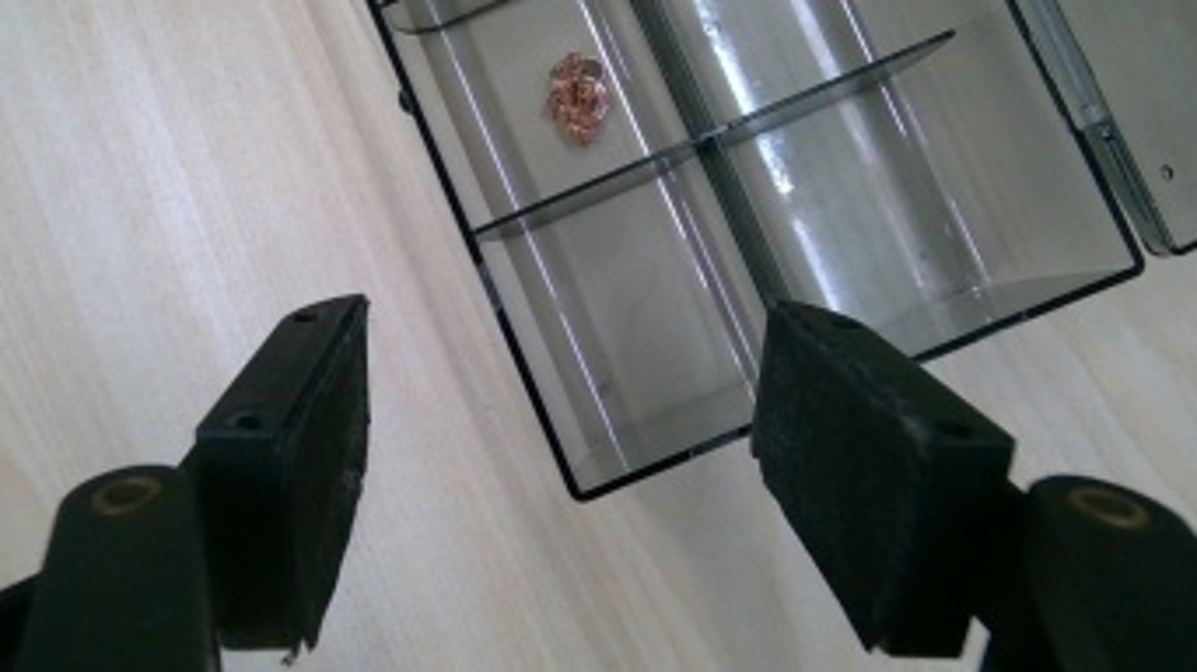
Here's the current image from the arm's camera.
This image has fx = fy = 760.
the small coppery trinket distance from viewpoint: 0.201 meters
the small coppery trinket breadth: 0.016 meters
object length the small coppery trinket: 0.024 meters
